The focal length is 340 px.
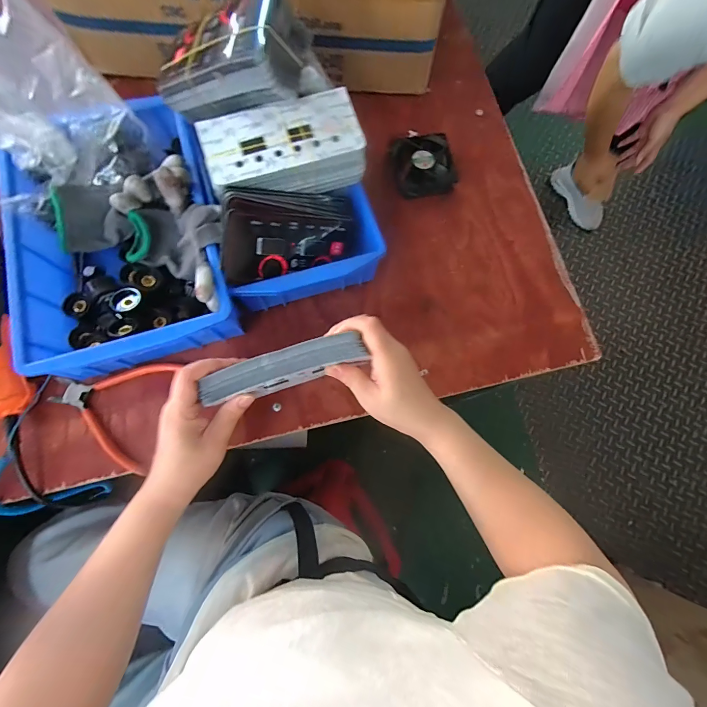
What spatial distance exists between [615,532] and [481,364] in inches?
39.89

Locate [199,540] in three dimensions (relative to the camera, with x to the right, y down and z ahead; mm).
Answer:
(-206, 249, 459)

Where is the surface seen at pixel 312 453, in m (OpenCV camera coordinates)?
(-0.126, 0.309, 1.059)

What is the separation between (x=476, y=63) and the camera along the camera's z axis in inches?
21.24

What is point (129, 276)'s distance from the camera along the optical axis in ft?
1.30

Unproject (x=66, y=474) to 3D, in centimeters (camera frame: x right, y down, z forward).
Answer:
(-31.4, 13.3, 37.7)

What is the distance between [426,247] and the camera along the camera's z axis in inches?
18.16

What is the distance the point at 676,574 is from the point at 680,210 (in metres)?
1.23

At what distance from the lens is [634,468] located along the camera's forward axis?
1.07 m

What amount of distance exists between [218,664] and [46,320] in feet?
1.21

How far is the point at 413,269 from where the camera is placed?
1.490ft

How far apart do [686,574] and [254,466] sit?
1301 mm

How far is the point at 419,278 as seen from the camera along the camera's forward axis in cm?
45.1

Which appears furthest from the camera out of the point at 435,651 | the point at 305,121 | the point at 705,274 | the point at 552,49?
the point at 705,274

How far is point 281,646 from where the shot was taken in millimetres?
201

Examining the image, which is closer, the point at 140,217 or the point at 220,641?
the point at 220,641

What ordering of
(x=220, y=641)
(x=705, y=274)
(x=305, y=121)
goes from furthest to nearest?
(x=705, y=274) → (x=305, y=121) → (x=220, y=641)

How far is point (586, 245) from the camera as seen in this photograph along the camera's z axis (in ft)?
4.06

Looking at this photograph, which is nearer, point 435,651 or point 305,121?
point 435,651

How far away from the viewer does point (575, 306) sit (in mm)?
441

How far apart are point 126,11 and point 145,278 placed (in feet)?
1.11

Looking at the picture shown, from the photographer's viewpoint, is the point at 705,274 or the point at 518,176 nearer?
the point at 518,176

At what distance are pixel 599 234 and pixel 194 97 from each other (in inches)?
54.59
